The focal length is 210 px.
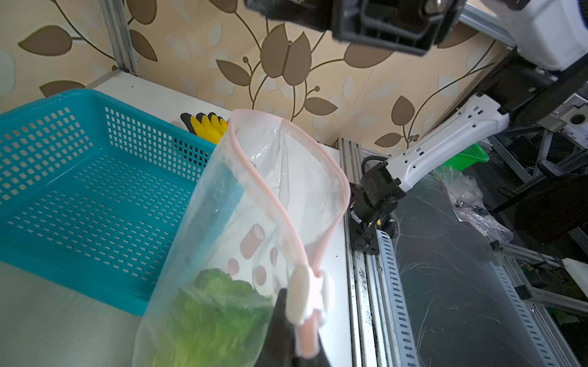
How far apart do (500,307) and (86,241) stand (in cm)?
87.3

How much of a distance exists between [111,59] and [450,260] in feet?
3.586

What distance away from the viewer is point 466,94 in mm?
608

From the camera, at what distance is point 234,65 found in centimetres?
63.1

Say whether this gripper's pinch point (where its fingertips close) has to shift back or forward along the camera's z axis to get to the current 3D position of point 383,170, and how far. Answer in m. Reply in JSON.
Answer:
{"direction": "forward", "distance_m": 0.338}

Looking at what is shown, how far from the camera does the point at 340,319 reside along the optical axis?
0.374 metres

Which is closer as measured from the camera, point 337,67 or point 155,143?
point 155,143

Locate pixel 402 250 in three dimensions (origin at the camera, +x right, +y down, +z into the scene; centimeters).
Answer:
(27.3, 15.9, 50.9)

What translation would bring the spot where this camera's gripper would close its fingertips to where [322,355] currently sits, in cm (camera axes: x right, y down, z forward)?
(0.8, -0.3, -3.5)

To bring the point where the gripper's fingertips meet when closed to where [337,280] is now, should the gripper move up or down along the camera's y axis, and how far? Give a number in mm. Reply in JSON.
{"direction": "down", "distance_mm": 136}

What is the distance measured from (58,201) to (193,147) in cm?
23.1

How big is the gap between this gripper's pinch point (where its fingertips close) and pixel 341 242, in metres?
0.403

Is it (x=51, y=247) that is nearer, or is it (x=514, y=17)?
(x=514, y=17)

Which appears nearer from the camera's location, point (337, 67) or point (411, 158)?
point (411, 158)

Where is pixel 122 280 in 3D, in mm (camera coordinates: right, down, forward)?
(-258, 138, 307)

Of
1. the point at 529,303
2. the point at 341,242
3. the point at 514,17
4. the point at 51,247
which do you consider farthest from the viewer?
the point at 529,303

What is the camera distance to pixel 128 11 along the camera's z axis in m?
0.566

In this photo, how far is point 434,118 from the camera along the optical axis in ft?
2.193

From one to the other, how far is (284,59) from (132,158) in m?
0.465

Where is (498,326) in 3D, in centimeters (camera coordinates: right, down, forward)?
(46.3, 30.4, 46.0)

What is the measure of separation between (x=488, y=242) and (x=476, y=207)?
12.9 centimetres

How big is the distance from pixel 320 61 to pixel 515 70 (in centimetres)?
42.0

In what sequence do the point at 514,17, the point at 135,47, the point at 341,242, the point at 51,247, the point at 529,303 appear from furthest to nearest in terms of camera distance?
the point at 135,47 → the point at 529,303 → the point at 341,242 → the point at 51,247 → the point at 514,17

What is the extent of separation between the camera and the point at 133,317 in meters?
0.289

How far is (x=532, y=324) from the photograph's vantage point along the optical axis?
0.493 metres

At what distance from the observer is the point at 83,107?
0.378 m

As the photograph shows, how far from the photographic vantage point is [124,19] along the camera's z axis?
0.575m
